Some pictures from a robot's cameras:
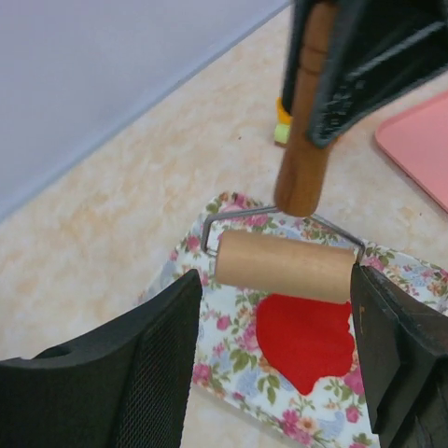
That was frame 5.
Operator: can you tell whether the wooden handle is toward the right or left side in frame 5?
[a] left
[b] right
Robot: [b] right
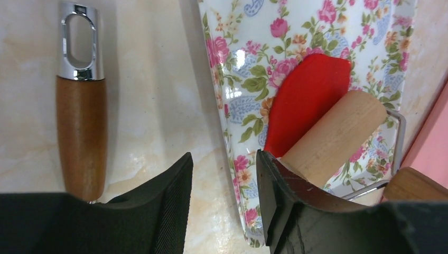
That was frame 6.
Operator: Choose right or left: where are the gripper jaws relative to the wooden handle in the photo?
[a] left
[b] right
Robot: [b] right
